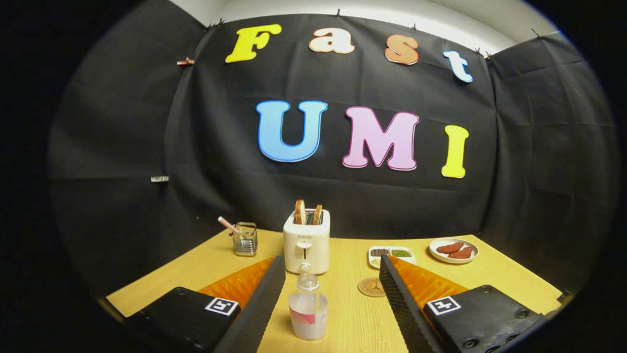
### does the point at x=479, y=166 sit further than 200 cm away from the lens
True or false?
False

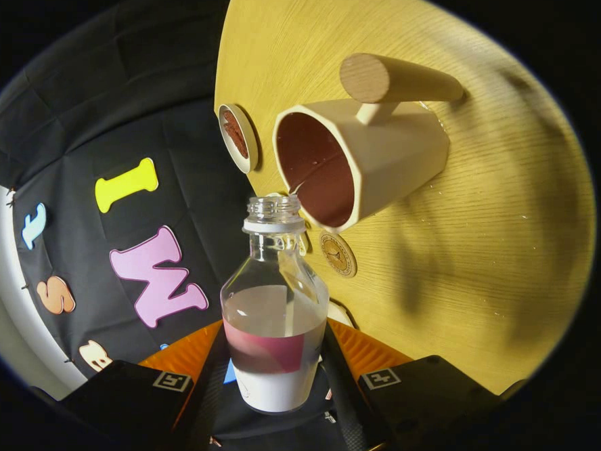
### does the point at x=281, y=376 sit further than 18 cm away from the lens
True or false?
False

